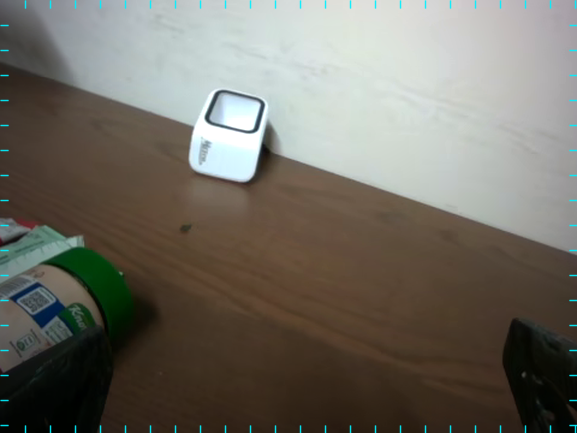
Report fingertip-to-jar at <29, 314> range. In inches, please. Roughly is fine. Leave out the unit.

7

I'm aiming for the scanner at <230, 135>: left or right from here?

left

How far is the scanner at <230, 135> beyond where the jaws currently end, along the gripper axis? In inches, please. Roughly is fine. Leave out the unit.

16

